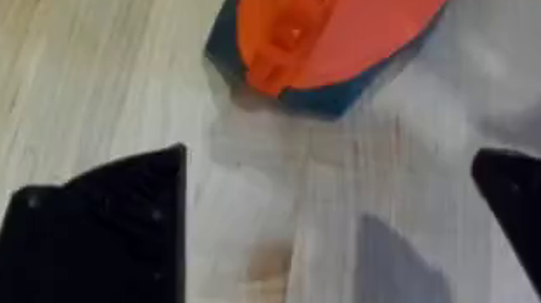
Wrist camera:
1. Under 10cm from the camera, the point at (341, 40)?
No.
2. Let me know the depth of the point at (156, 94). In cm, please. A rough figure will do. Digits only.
31
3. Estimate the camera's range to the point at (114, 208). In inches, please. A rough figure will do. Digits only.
5
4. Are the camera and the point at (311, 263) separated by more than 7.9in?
Yes.
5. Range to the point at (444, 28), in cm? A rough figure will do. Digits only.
36
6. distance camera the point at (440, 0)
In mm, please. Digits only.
298
